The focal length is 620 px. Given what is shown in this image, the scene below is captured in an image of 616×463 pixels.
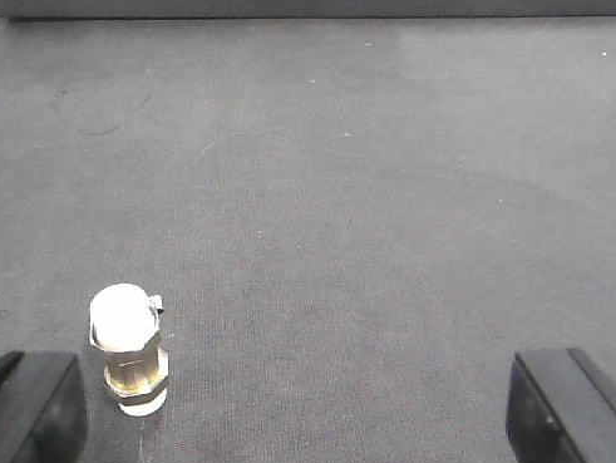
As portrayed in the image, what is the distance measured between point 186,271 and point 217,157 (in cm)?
16.2

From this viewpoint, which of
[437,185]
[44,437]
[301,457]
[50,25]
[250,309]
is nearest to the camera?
[44,437]

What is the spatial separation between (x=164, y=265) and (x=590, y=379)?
443 millimetres

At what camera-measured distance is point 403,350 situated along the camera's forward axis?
0.459m

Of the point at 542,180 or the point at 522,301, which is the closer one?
the point at 522,301

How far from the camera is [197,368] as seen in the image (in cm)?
43.4

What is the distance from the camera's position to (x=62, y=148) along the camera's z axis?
0.620 meters

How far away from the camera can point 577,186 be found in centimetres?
62.7

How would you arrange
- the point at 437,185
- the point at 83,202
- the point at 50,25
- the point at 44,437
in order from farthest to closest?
the point at 50,25 → the point at 437,185 → the point at 83,202 → the point at 44,437

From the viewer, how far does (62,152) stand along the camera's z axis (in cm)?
61.7

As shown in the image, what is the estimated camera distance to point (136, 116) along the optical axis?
2.207 feet

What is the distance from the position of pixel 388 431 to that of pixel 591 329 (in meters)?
0.190

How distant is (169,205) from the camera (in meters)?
0.565

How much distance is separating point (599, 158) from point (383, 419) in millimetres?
413

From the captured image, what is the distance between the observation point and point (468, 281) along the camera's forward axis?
1.696 ft

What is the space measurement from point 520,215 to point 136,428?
0.389 m

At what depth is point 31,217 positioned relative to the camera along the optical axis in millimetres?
541

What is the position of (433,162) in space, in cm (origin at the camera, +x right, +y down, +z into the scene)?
(13.0, -7.1, 64.2)

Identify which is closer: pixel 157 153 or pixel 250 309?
pixel 250 309

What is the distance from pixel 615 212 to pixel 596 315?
147 millimetres

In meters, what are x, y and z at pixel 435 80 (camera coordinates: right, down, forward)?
(0.159, -0.188, 0.770)

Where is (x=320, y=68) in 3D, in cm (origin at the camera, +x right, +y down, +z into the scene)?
(1.6, -20.6, 77.3)

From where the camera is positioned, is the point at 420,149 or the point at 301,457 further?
the point at 420,149
